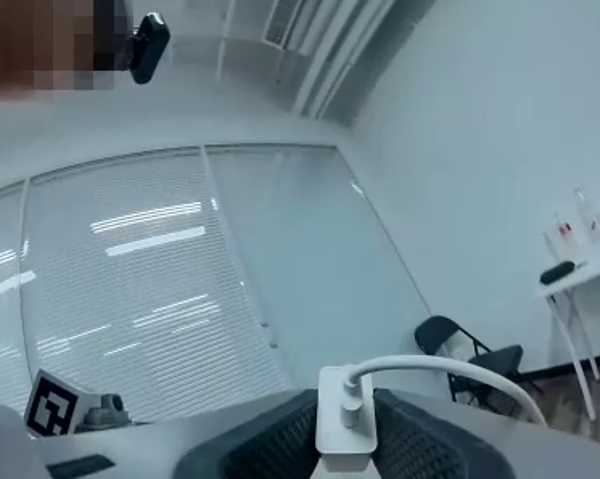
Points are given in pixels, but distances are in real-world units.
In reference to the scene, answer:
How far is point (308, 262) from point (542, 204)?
1456mm

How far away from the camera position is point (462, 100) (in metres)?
1.310

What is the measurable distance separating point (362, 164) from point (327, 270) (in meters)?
1.169

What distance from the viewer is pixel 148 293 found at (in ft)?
3.664

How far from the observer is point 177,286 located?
46.28 inches

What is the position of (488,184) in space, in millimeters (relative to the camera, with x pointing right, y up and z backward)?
(1176, 394, -1264)

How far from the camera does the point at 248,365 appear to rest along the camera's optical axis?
3.534ft

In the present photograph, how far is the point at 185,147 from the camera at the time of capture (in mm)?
1590

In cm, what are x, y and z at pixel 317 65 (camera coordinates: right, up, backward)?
(9.1, 141.2, -178.9)

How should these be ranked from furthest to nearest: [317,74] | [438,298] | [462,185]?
[317,74] > [438,298] > [462,185]

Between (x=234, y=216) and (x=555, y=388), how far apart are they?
2328 mm

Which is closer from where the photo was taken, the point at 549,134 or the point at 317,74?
the point at 549,134

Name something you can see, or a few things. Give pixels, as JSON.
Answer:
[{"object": "white charger", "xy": [346, 429]}]

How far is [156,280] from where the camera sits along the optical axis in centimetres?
115.8

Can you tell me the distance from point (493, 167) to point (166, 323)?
2022mm

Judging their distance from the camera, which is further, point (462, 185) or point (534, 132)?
point (462, 185)

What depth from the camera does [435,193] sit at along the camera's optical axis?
1624 millimetres

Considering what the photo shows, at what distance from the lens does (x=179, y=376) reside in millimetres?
967
